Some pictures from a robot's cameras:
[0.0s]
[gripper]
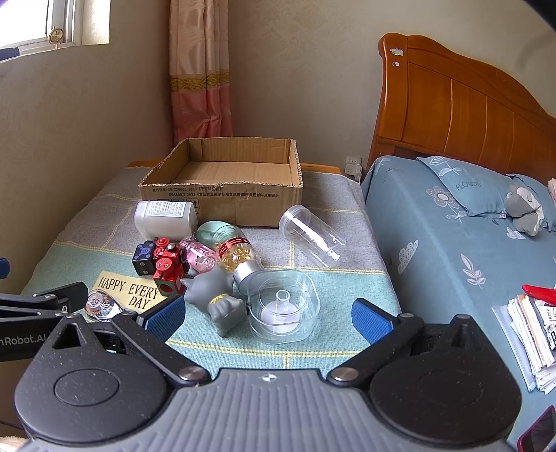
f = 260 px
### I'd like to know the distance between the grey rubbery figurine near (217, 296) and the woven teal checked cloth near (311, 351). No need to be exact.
12 cm.

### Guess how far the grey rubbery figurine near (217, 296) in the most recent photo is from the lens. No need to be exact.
26 cm.

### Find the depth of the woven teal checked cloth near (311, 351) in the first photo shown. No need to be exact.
25 cm.

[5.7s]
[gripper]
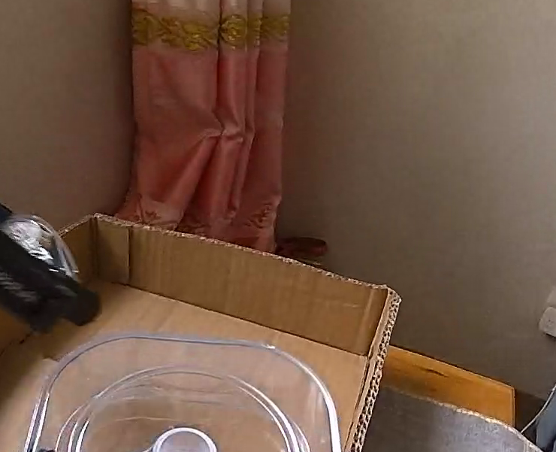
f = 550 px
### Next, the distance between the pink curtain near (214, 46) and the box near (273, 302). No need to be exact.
48 cm.

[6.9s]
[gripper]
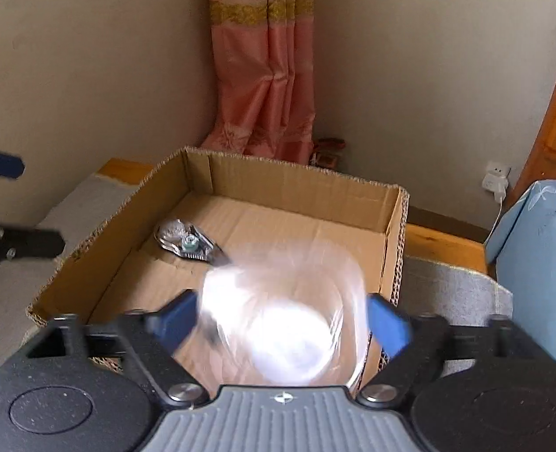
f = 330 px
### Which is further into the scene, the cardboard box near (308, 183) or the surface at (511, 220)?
The surface at (511, 220).

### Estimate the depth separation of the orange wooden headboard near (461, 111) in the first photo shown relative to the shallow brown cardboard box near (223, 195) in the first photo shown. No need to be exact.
51 cm.

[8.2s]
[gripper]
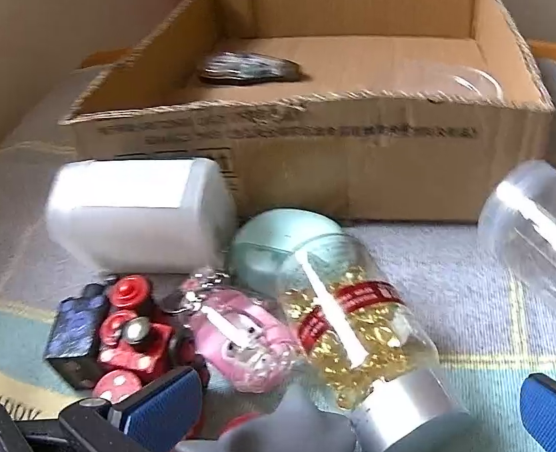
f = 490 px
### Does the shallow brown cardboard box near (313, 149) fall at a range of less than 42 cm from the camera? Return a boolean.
True

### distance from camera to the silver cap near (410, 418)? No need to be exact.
15 cm.

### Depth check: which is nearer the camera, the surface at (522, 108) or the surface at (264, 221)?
The surface at (522, 108).

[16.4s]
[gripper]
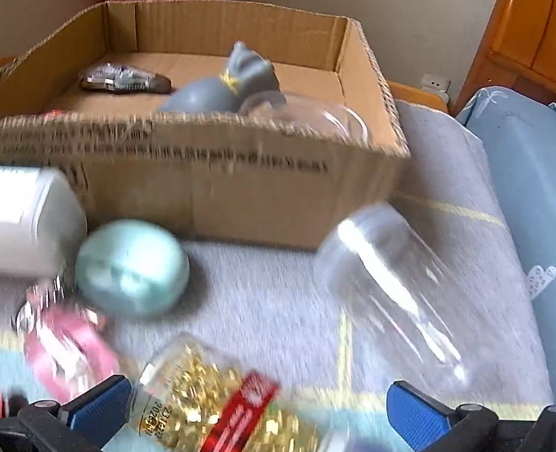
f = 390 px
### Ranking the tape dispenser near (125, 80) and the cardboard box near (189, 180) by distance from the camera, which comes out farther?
The tape dispenser.

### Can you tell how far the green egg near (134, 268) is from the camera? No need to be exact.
18 cm.

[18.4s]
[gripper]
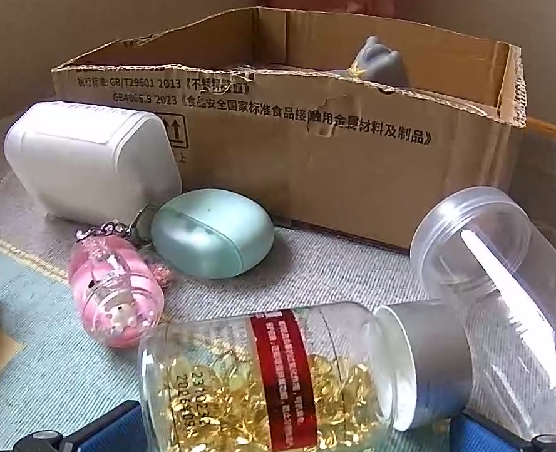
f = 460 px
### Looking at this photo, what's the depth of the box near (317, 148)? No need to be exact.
21 cm.

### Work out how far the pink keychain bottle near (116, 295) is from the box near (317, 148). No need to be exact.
11 cm.

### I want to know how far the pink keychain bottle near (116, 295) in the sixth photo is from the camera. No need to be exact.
16 cm.

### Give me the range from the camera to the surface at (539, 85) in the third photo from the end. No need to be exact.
21 cm.

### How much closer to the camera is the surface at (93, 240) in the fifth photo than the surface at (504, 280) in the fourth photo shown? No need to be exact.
4 cm.

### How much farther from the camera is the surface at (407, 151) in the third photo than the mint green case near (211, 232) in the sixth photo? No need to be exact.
81 cm.

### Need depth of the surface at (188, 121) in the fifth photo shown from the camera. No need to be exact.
16 cm.

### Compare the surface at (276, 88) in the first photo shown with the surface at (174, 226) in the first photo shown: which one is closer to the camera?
The surface at (174, 226) in the first photo shown.

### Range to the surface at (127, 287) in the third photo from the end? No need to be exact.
22 cm.

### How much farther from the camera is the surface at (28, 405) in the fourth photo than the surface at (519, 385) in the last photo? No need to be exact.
7 cm.

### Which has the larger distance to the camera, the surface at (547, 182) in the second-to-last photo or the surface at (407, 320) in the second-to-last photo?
The surface at (547, 182) in the second-to-last photo.

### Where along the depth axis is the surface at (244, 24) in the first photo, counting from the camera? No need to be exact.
90 cm.

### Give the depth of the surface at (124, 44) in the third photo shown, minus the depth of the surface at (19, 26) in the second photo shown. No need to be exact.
-13 cm.

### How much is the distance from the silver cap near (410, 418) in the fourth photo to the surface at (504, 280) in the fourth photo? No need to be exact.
11 cm.

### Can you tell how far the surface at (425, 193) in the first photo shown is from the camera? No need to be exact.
80 cm.

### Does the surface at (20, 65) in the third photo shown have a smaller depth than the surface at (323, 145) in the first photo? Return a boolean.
True

